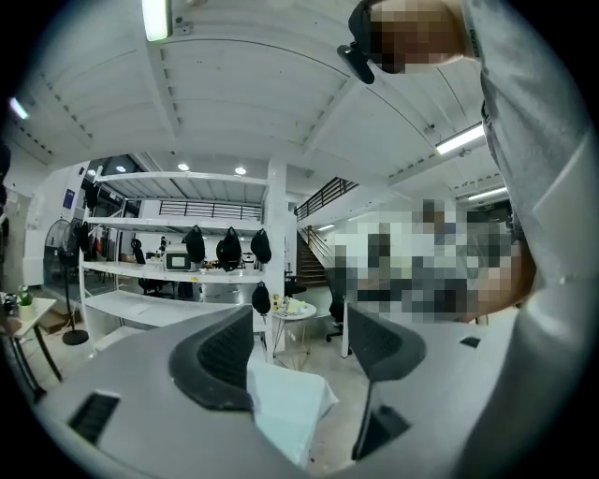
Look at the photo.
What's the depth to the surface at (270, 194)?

roughly 1.19 meters

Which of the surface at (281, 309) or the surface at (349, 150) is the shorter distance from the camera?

the surface at (281, 309)

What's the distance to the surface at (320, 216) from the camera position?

roughly 5.51 meters

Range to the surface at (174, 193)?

roughly 1.23 meters

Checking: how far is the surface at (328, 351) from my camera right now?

roughly 1.45 meters

